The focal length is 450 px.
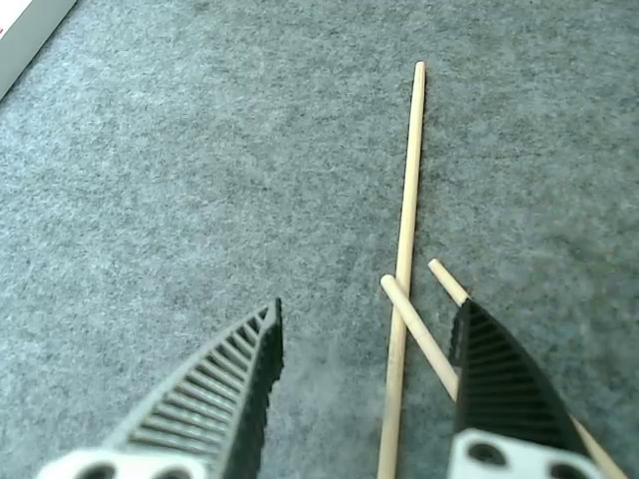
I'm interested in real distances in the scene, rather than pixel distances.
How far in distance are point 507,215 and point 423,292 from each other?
48 millimetres

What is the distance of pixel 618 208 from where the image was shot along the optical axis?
7.01 inches

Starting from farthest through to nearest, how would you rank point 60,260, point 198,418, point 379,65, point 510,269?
point 379,65 > point 60,260 > point 510,269 > point 198,418

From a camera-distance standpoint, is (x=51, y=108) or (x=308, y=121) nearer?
(x=308, y=121)

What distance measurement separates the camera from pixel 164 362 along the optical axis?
0.18 meters

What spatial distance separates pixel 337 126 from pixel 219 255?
0.08 meters

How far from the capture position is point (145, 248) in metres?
0.20

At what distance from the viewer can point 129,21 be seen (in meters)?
0.27

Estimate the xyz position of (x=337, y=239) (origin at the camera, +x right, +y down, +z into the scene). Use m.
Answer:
(0.009, 0.000, 0.190)

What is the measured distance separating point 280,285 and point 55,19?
0.748 ft

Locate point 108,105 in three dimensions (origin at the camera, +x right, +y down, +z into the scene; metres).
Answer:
(-0.112, -0.072, 0.243)

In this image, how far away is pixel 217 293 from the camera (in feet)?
0.61

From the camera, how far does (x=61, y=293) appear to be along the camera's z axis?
19.7 cm

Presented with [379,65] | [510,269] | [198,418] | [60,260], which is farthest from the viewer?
[379,65]

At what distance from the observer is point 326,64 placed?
0.23 meters

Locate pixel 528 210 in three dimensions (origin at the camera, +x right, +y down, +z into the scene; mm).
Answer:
(85, -12, 183)

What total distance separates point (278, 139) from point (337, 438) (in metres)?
0.13

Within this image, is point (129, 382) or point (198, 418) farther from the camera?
point (129, 382)

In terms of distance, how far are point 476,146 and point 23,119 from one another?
9.35 inches

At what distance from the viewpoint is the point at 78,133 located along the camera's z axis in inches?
9.33

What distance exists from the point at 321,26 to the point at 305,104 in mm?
54

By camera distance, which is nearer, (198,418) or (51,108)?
(198,418)

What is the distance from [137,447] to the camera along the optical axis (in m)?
0.08
